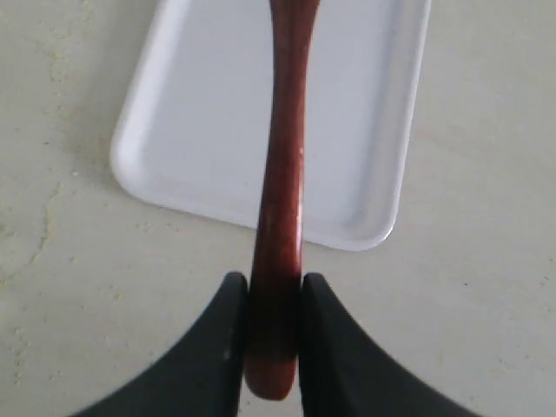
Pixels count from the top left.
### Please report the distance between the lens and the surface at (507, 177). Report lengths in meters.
~0.337 meters

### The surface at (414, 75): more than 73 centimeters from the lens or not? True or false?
false

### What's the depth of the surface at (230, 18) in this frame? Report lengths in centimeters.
~31.8 centimeters

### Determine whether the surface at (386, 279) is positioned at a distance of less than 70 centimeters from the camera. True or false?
true

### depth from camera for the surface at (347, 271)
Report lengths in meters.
~0.296 meters

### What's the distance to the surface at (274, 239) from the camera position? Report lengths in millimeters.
~111 millimeters

